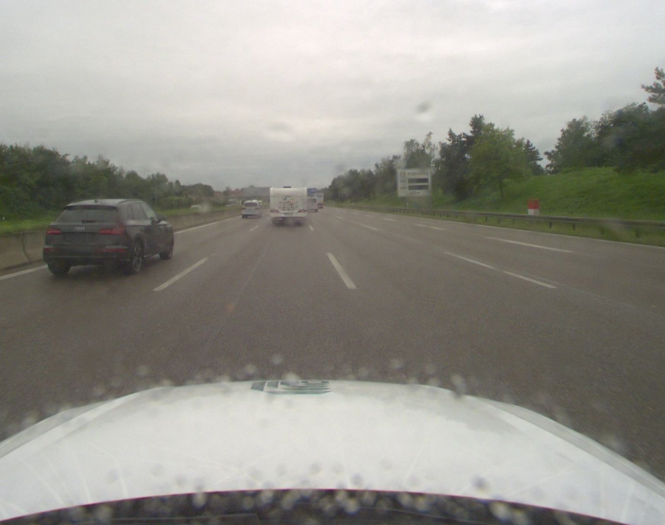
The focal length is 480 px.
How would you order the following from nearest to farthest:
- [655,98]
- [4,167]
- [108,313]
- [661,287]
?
[108,313] < [661,287] < [655,98] < [4,167]

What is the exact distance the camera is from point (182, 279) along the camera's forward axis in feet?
31.1

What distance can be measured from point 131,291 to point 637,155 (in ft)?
109

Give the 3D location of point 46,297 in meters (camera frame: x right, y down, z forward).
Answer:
(-4.68, 0.57, 7.48)

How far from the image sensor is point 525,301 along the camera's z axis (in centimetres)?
763

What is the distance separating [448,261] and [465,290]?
4.20 metres

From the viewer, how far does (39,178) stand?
6461 centimetres

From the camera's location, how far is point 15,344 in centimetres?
506

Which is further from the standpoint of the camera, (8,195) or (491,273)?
(8,195)

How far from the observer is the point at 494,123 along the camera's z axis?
55032 millimetres

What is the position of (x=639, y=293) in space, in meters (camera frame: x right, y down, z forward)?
(4.85, 0.43, 8.36)

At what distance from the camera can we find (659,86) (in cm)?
3125

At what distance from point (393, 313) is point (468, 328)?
103 centimetres

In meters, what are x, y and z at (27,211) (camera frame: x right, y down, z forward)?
(-42.17, -6.87, 61.38)

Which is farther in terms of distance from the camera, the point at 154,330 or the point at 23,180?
the point at 23,180

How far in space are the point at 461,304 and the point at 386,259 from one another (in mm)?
5591

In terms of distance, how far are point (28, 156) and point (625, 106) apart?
278 ft

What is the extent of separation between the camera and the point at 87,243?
7.63m

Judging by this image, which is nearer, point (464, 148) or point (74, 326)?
point (74, 326)

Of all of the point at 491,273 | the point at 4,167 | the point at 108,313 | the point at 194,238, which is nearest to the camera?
the point at 108,313

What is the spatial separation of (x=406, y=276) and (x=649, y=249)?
30.6ft

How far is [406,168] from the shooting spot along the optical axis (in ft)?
201

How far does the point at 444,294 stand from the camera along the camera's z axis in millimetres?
7977
